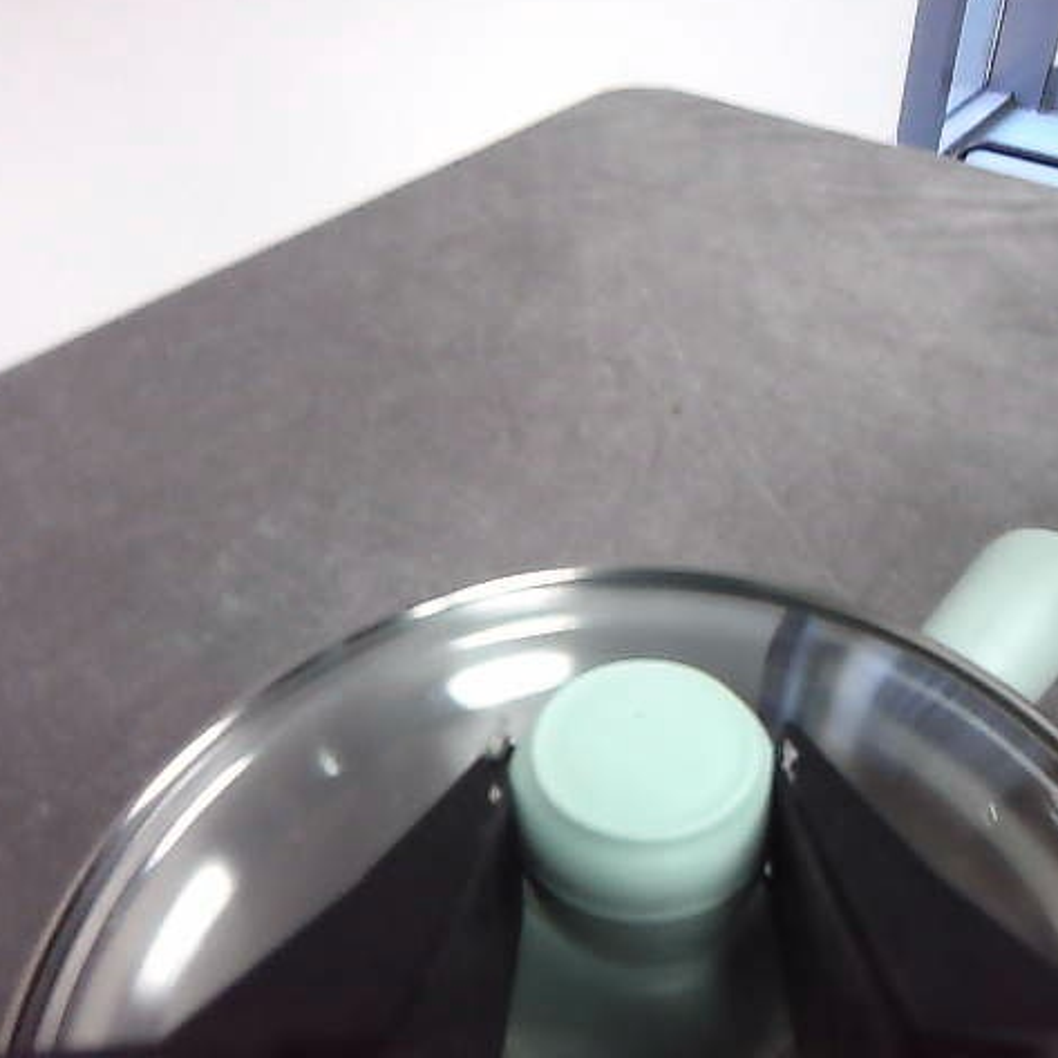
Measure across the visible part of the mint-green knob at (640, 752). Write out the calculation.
Real size ≈ 2.9 cm
Opposite edges: (640, 660), (640, 920)
Size in the image = 920 - 660 = 260 px
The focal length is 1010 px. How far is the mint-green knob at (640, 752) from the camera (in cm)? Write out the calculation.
Distance from the camera = focal length · real size / size in the image = 1010 · 2.9 / 260 = 11.3 cm
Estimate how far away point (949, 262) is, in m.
0.611
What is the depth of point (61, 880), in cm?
30.5
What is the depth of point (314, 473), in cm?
45.0
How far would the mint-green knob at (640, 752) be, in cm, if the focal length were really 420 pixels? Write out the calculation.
Distance from the camera = focal length · real size / size in the image = 420 · 2.9 / 260 = 4.7 cm
